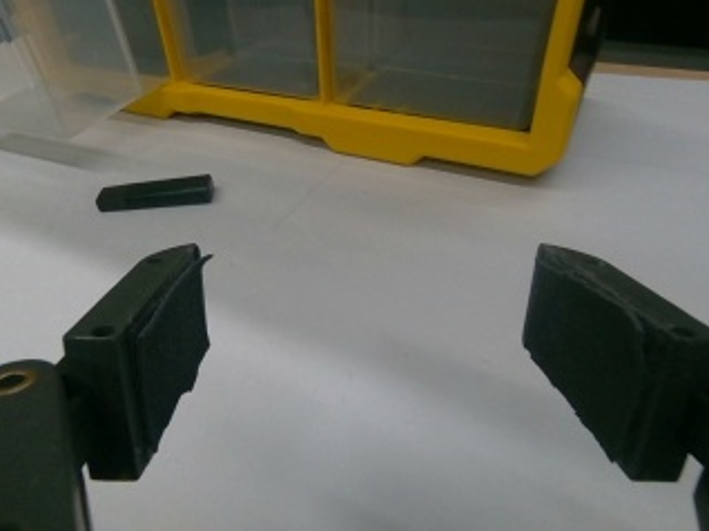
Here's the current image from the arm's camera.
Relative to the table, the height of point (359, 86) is 38 millimeters.
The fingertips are 61 millimeters off the table.
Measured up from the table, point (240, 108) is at 17 millimeters.
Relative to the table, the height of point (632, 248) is 0 millimeters.
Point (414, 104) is 32 millimeters above the table.
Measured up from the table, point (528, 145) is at 26 millimeters.
